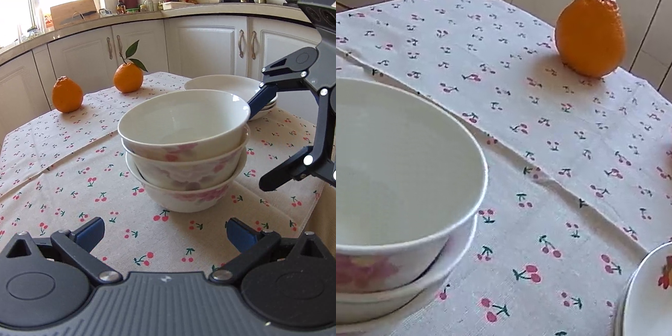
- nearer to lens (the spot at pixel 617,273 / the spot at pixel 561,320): spot at pixel 561,320
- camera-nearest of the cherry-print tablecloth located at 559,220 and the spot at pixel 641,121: cherry-print tablecloth located at 559,220
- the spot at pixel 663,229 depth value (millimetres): 344
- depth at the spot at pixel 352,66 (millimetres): 365
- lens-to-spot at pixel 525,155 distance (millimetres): 346
